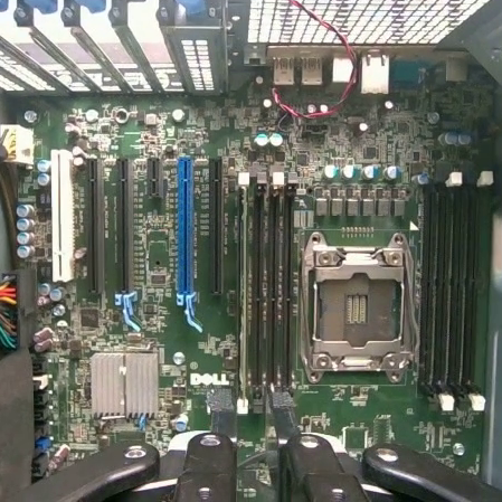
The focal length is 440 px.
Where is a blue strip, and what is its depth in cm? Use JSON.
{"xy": [183, 228], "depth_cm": 29.5}
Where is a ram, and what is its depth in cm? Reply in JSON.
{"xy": [245, 291], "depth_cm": 28.8}
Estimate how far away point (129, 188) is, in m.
0.294
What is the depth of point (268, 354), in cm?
30.4
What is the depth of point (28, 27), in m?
0.192
